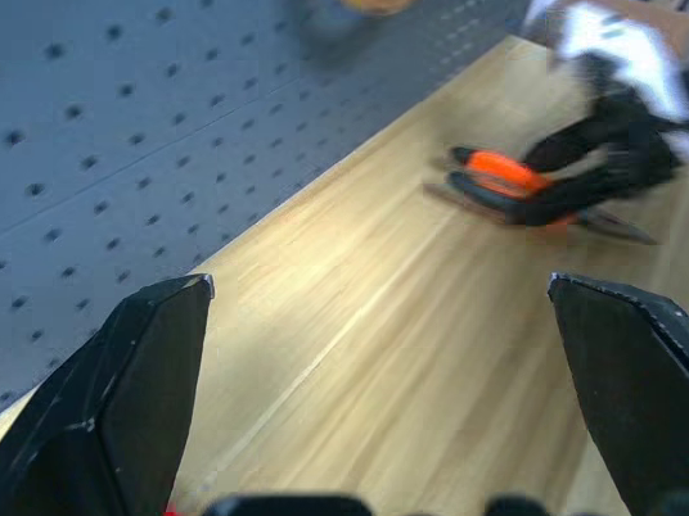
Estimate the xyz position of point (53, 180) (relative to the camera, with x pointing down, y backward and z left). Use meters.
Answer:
(-0.032, -0.205, 0.119)

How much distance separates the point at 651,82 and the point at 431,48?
0.21 metres

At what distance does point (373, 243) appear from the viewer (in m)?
0.34

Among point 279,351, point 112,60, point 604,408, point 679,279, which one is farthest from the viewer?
point 679,279

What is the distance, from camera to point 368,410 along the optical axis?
264 millimetres

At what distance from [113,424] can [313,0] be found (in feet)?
0.88

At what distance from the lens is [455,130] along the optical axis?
44.5cm

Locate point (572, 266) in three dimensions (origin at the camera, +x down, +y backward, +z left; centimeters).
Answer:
(0.6, -34.9, -15.7)

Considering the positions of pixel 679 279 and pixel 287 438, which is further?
pixel 679 279

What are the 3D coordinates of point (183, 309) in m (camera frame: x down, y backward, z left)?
(0.009, -0.090, 0.029)

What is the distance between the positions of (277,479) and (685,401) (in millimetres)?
202

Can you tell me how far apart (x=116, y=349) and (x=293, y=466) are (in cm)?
19.0

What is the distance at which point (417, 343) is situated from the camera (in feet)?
0.97

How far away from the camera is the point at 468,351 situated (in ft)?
0.97

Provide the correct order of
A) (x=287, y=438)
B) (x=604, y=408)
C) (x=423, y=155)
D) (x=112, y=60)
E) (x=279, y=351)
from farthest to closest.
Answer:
1. (x=423, y=155)
2. (x=279, y=351)
3. (x=287, y=438)
4. (x=112, y=60)
5. (x=604, y=408)

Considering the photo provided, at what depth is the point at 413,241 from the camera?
350 mm

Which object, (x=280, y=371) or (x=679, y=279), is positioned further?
(x=679, y=279)

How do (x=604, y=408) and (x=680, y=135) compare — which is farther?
(x=680, y=135)

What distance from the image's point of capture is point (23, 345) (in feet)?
0.78

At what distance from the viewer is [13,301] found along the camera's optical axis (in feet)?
0.72

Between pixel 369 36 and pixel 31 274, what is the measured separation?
25.1 cm

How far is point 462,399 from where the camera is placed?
27.3 centimetres

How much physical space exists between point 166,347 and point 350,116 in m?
0.32
